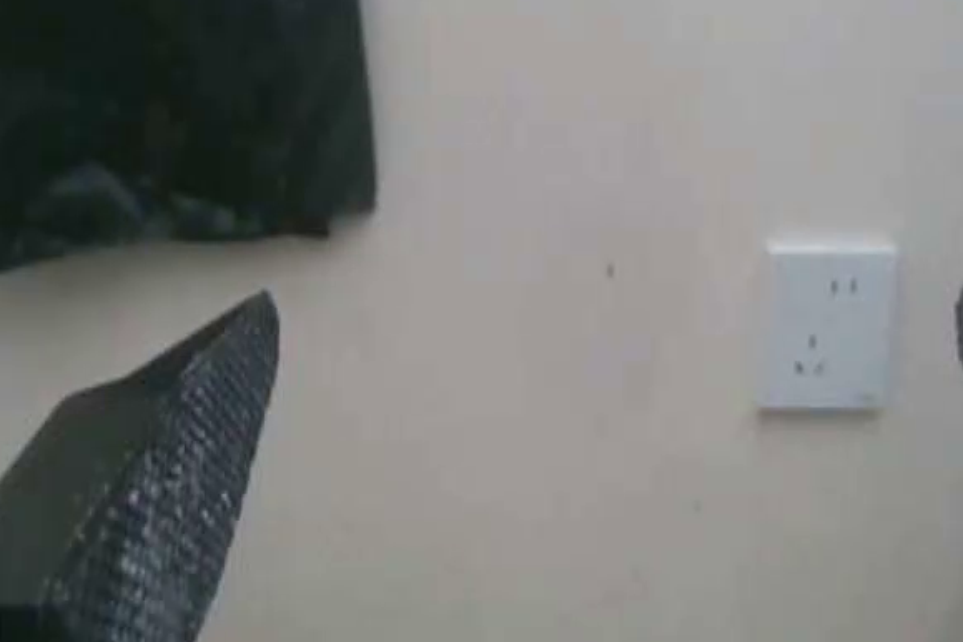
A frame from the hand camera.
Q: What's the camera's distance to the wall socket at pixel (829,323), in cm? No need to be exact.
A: around 58 centimetres
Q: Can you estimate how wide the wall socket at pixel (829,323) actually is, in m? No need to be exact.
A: around 0.10 metres
